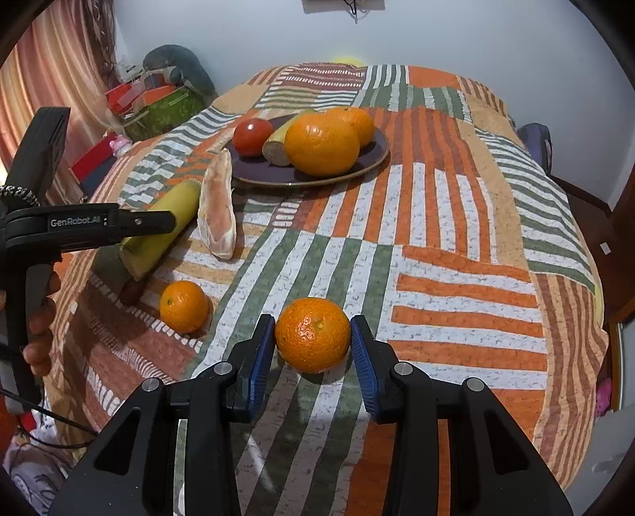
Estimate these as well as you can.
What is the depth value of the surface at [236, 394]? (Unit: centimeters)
6.7 centimeters.
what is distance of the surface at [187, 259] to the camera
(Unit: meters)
0.188 meters.
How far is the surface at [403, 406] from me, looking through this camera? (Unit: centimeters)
6.1 centimeters.
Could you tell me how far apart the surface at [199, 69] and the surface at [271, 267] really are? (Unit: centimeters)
165.7 centimeters.
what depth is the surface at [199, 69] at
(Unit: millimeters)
1065 millimeters.
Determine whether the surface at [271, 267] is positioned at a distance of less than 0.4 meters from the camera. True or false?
True.
